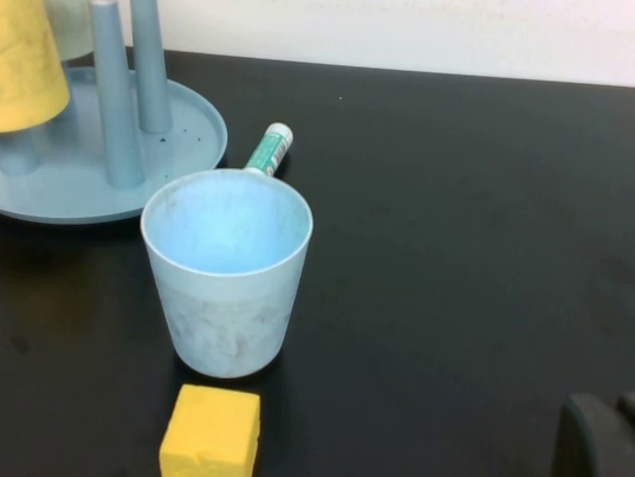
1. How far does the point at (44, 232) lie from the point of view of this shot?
418 millimetres.
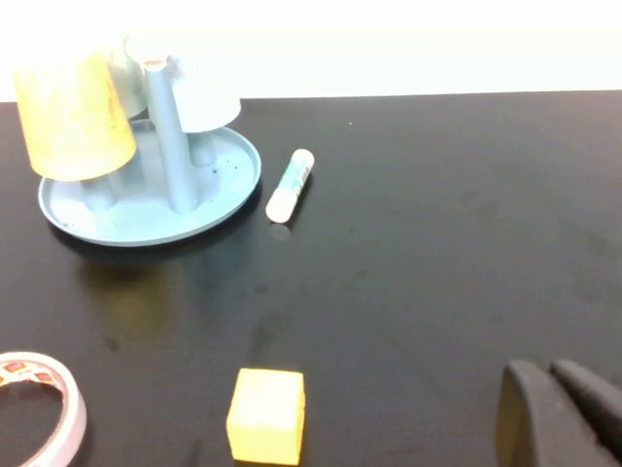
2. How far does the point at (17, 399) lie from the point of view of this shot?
338 millimetres.
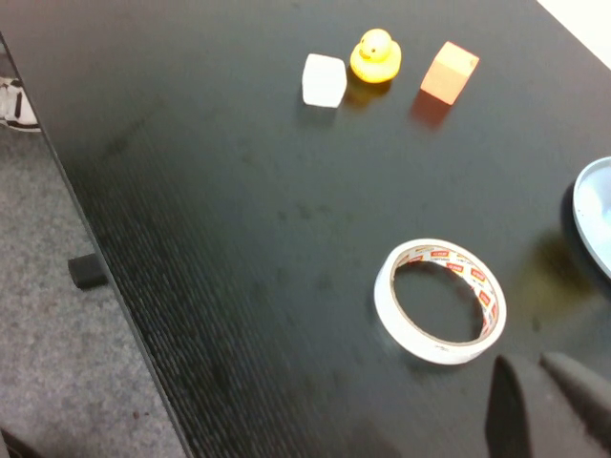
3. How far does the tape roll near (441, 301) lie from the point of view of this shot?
404 millimetres.
